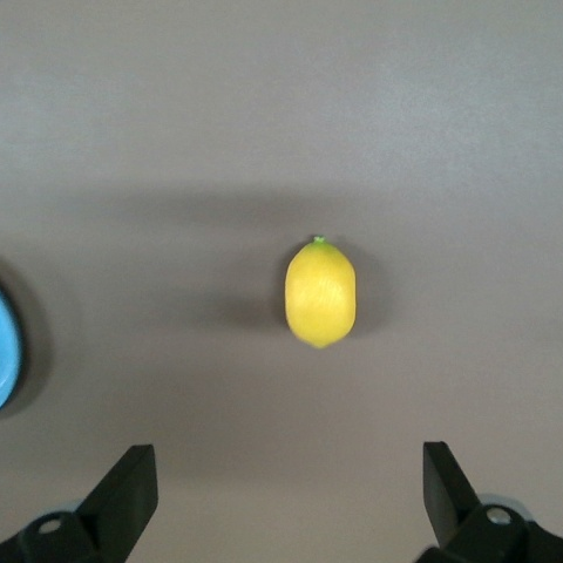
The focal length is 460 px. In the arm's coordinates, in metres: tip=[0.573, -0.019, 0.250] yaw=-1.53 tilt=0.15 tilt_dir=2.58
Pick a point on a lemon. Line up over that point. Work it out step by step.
Lemon: pixel (319, 286)
Going straight down, the gripper lands at: (326, 298)
Error right in the picture ≈ -0.006 m
Error up in the picture ≈ 0.009 m
Picture right, in the arm's axes = (cos(yaw), sin(yaw)) = (cos(-1.53), sin(-1.53)) = (0.041, -0.999)
Picture up, in the arm's axes = (-sin(yaw), cos(yaw)) = (0.999, 0.041)
Move = error right × picture right + error up × picture up = -0.006 × (0.041, -0.999) + 0.009 × (0.999, 0.041) = (0.009, 0.006) m
Goal = tip + move = (0.573, -0.019) + (0.009, 0.006) = (0.582, -0.013) m
Length of the move = √(0.009² + 0.006²) = 0.011 m
Already lined up (within 0.02 m)? 0.011 < 0.02, so yes
